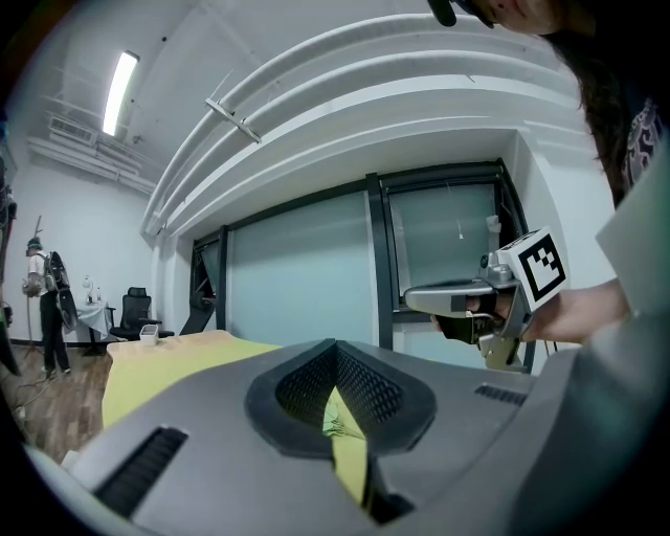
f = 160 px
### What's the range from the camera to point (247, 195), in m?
Estimated at 1.113 m.

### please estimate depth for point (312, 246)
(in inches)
I'd estimate 48.3 in.

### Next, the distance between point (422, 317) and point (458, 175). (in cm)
I'd say 90.8 cm.

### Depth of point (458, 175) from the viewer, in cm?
It's roughly 76.6 cm from the lens.

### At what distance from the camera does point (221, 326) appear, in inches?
Estimated at 57.9 in.

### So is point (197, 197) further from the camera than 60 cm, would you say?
yes

